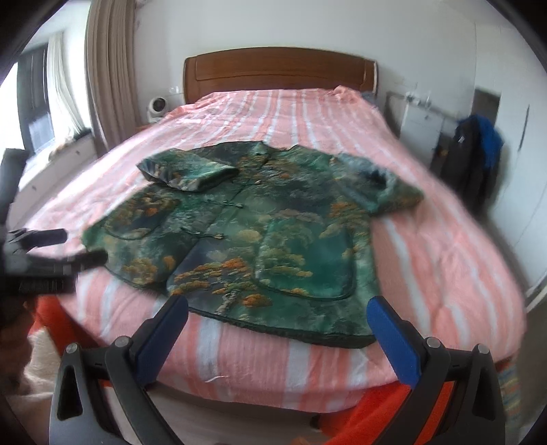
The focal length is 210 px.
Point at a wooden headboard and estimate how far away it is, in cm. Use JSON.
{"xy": [270, 67], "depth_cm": 144.1}
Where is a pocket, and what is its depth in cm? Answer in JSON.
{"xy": [303, 258], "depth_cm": 32.4}
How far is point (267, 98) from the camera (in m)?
1.397
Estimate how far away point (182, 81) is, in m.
1.530
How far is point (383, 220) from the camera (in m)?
0.439
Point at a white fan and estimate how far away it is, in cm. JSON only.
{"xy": [156, 110], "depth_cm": 163.5}
